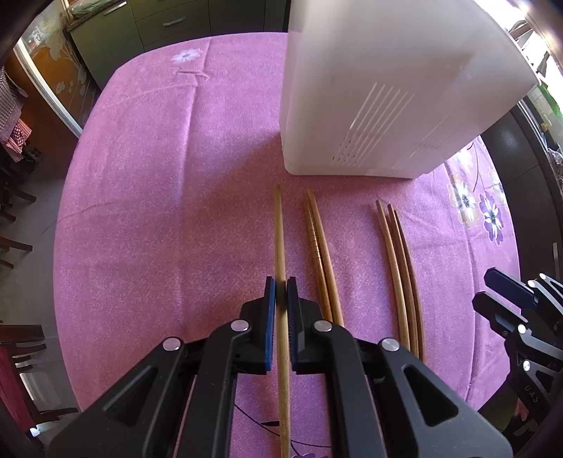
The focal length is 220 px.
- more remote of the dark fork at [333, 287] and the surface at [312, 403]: Not in view
- the white slotted utensil holder at [370, 106] or the surface at [206, 267] in front: white slotted utensil holder at [370, 106]
